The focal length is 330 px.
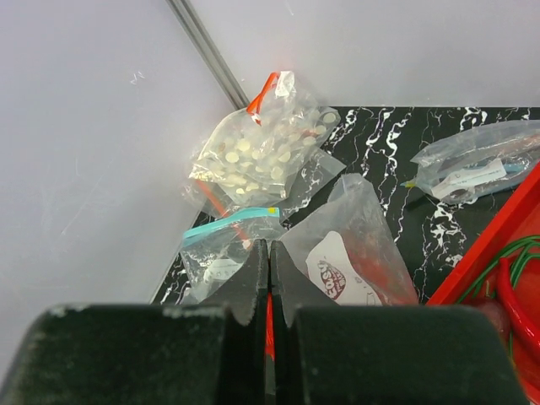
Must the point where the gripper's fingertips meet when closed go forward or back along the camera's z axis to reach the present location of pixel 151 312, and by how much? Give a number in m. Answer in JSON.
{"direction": "back", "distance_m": 0.115}

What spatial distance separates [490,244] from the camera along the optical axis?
0.43m

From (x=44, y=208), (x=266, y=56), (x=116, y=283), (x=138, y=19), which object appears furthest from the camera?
(x=266, y=56)

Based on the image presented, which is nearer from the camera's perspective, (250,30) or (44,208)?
(44,208)

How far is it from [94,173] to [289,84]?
16.29 inches

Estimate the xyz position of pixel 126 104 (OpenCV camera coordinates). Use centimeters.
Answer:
(-27.9, -19.3, 62.2)

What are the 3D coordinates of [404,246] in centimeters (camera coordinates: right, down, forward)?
(21.6, 6.7, 54.2)

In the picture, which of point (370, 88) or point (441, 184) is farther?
point (370, 88)

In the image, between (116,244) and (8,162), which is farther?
(116,244)

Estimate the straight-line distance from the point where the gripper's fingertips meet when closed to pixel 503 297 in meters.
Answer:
0.41

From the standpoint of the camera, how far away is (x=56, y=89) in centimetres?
52.2

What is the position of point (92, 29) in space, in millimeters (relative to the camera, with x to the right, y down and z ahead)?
(-305, -298, 550)

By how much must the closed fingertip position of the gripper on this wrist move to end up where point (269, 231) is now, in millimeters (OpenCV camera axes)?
(-5, 25, 433)

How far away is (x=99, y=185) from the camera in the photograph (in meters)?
0.61

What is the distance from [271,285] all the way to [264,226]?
48.3 centimetres

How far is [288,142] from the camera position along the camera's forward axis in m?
0.71

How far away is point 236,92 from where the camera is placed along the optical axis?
0.85 meters

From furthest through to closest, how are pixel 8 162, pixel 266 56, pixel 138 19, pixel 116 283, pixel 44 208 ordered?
pixel 266 56
pixel 116 283
pixel 138 19
pixel 44 208
pixel 8 162

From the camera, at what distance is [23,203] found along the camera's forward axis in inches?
20.08

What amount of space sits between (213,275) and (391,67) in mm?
516

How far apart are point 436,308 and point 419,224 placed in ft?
1.86

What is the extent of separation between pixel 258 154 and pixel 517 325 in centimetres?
52.0

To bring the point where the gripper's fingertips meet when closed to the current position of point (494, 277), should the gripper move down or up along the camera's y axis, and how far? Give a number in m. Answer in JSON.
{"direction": "down", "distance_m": 0.080}

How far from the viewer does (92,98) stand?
569 mm

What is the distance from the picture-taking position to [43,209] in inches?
21.07

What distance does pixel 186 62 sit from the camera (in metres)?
0.72

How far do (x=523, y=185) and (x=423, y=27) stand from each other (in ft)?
0.97
